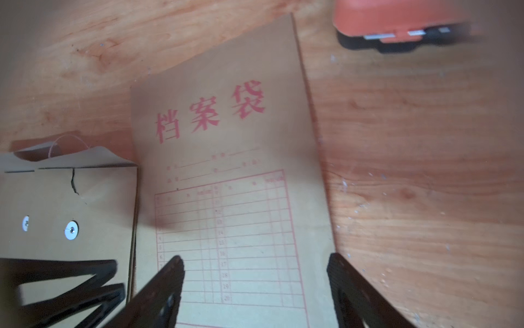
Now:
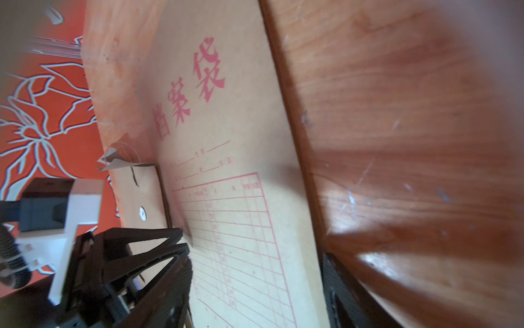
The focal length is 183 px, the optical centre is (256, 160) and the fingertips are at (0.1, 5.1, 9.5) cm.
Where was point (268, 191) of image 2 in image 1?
[292, 182]
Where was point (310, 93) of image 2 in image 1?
[325, 127]
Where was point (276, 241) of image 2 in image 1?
[293, 225]
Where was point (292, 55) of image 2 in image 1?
[316, 107]
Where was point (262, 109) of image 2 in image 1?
[296, 130]
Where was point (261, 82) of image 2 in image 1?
[298, 116]
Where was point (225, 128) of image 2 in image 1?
[256, 138]
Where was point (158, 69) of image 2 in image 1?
[182, 84]
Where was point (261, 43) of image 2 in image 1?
[302, 97]
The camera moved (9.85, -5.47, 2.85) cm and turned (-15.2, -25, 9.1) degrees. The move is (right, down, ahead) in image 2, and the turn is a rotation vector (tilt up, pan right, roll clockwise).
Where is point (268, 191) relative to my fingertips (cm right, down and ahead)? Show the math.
Same point in image 1: (292, 182)
Lens distortion: small
Without the rotation = (292, 182) rotated by (15.2, 25, -9.1) degrees = (390, 117)
Parallax in x = 390 - 268 = 122 px
Pixels from centre = 390 - 256 = 134 px
Depth = (focal length * move right - pixels from centre * move ahead) / parallax = (183 * 9.85 - 134 * 2.85) / 122 = (1802.55 - 381.9) / 122 = 1420.65 / 122 = 11.6 cm
Right of the camera ≈ 0.8 cm
Down from the camera ≈ 1.8 cm
From the fingertips = (right, down, depth) - fingertips = (0.8, 1.8, 11.6) - (0.1, 5.1, 9.5) = (0.7, -3.3, 2.1) cm
Would the fingertips close on that exact spot? no
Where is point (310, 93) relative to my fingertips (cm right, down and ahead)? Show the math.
Same point in image 1: (325, 127)
Lens distortion: small
Without the rotation = (325, 127) rotated by (15.2, 25, -9.1) degrees = (446, 25)
Parallax in x = 446 - 310 = 136 px
Pixels from centre = 446 - 256 = 190 px
Depth = (focal length * move right - pixels from centre * move ahead) / parallax = (183 * 9.85 - 190 * 2.85) / 136 = (1802.55 - 541.5) / 136 = 1261.05 / 136 = 9.3 cm
Right of the camera ≈ 2.7 cm
Down from the camera ≈ -3.1 cm
From the fingertips = (right, down, depth) - fingertips = (2.7, -3.1, 9.3) - (0.1, 5.1, 9.5) = (2.6, -8.2, -0.2) cm
Would the fingertips close on that exact spot? no
